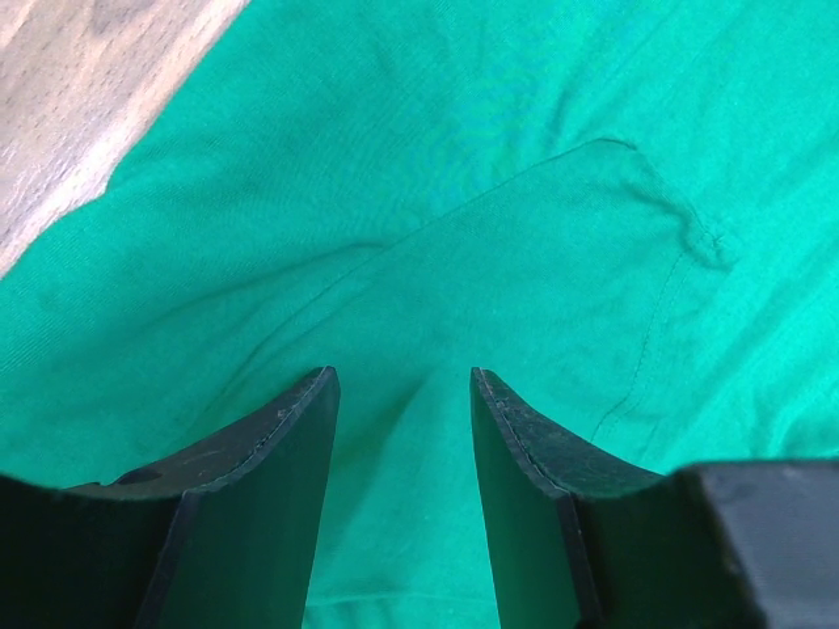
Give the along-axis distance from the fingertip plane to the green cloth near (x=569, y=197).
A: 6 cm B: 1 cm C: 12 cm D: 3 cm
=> A
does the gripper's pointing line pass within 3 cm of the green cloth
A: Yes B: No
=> B
